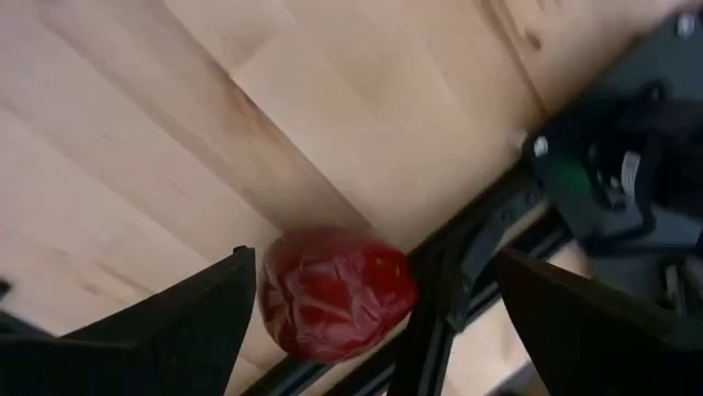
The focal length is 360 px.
Estimate depth: the surface at (97, 274). -> About 21.4 centimetres.
Which is the closer of the two, the black frame rail @ (441, 297) or the surface at (634, 221)? -> The black frame rail @ (441, 297).
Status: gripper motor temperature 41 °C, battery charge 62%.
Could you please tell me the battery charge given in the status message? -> The battery charge is 62%.
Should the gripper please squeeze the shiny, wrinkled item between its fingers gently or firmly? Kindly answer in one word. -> Gently
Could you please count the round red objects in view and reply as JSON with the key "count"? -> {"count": 1}
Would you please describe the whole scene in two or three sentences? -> The camera looks down at a light wooden surface made of planks, with dark gripper fingers reaching in from the lower edges. A shiny, wrinkled red object sits between the fingers, beside black rails that run diagonally. On the right, a dark mechanical part with cables is partly in view, and the image is somewhat blurry.
Next, the distance between the black frame rail @ (441, 297) and the surface at (634, 221). -> About 15.5 centimetres.
